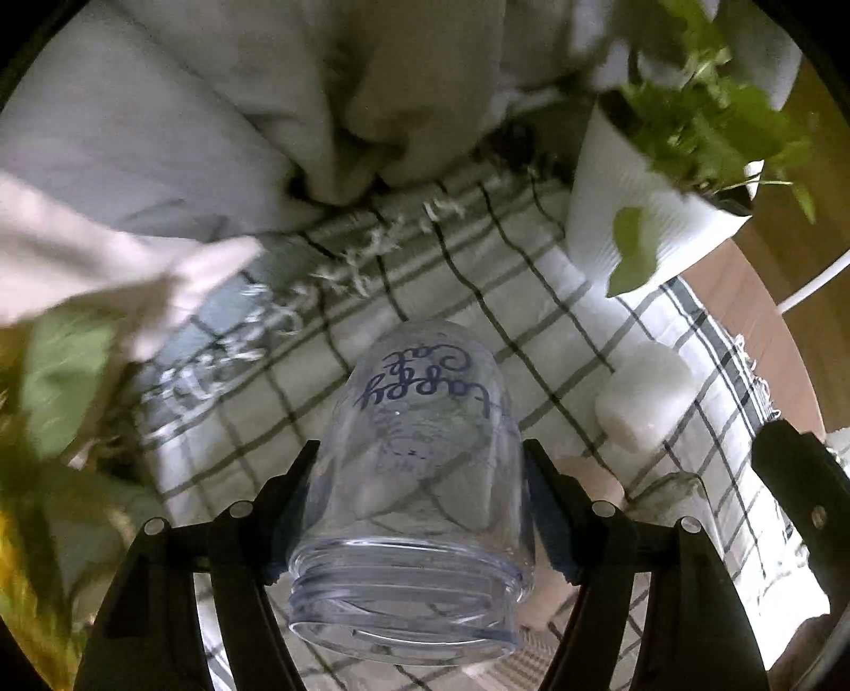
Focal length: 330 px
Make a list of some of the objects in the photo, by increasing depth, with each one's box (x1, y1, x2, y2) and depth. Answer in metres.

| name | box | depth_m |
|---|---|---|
| beige rounded object | [517, 457, 626, 631] | 0.143 |
| beige rounded object | [566, 103, 750, 294] | 0.159 |
| white cylindrical object | [596, 341, 698, 453] | 0.183 |
| checkered tablecloth | [112, 162, 806, 691] | 0.253 |

